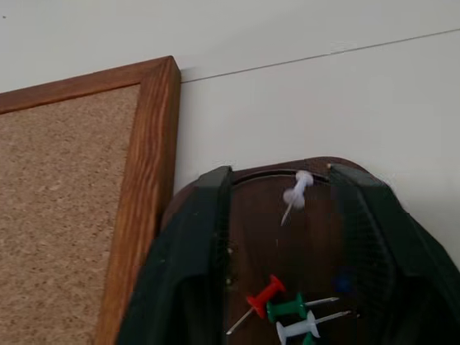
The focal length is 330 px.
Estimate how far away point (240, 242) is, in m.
0.131
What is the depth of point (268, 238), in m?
0.130
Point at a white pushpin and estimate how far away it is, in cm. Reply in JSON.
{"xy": [297, 190], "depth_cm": 13.6}
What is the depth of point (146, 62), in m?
0.199
